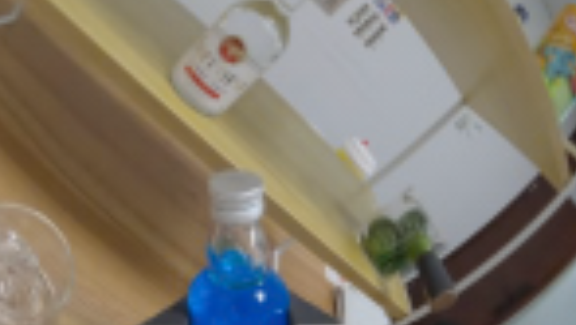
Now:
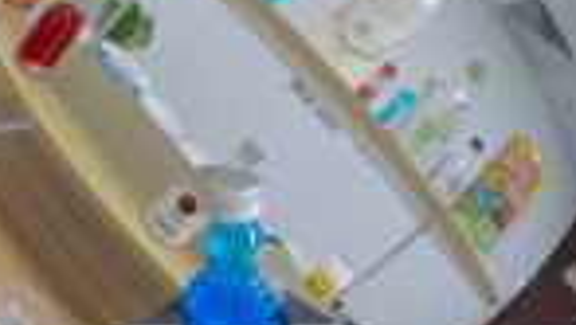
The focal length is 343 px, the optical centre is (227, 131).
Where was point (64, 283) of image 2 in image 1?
[70, 191]
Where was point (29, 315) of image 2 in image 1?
[32, 243]
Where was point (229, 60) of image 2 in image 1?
out of view
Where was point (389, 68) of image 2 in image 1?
out of view
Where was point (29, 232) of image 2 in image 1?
[21, 137]
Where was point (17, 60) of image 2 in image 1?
out of view
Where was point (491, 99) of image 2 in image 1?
out of view
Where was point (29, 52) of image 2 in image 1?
out of view
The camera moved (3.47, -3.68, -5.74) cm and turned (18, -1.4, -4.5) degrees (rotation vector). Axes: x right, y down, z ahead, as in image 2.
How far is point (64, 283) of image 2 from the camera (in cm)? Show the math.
Match in image 1: (70, 191)
Lens distortion: too large to triangulate
Estimated depth ~ 31.6 cm
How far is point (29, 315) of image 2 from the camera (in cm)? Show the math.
Match in image 1: (32, 243)
Lens distortion: too large to triangulate
Estimated depth ~ 20.7 cm
